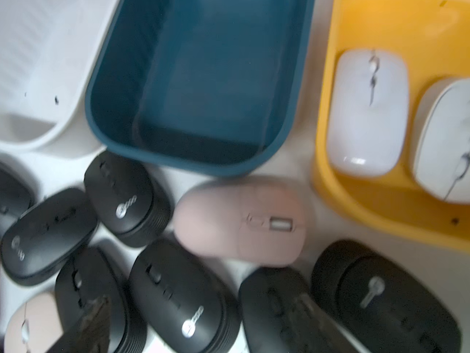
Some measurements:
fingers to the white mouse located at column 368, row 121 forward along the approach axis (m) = 0.13
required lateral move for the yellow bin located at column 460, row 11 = right
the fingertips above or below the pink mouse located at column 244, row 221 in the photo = below
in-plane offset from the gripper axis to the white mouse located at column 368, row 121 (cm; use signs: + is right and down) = [+13, -3]
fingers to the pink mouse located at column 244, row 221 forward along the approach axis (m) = 0.09
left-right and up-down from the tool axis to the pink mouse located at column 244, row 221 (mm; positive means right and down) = [+31, +27]
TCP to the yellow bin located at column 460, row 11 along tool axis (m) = 0.21
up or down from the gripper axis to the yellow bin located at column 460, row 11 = up
